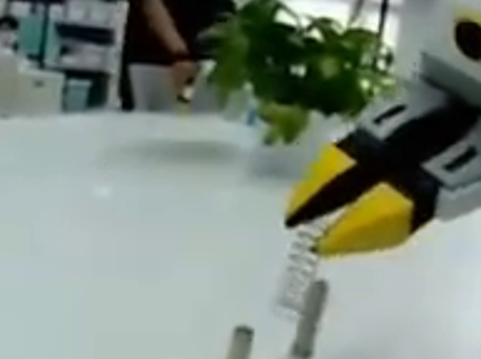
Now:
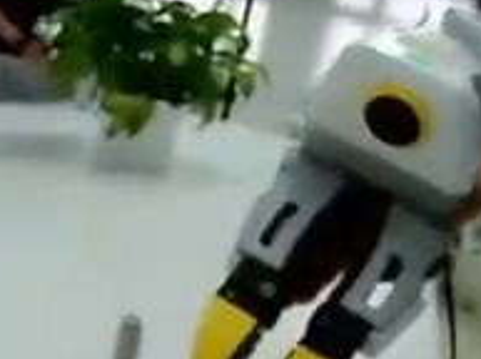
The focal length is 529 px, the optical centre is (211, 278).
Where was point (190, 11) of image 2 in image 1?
[337, 27]
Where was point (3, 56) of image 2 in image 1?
[154, 67]
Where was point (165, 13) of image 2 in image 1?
[314, 29]
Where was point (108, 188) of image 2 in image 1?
[261, 192]
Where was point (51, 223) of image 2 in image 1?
[221, 217]
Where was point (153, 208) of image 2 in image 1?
hidden
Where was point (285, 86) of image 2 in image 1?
hidden
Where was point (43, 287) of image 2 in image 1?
[224, 268]
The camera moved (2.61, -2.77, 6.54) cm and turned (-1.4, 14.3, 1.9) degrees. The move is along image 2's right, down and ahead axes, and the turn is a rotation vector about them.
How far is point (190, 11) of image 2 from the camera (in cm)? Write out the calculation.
In image 1: (337, 27)
Lens distortion: too large to triangulate
Estimated depth ≈ 81.2 cm
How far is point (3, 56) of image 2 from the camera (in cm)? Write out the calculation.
In image 1: (154, 67)
Lens distortion: too large to triangulate
Estimated depth ≈ 128.8 cm
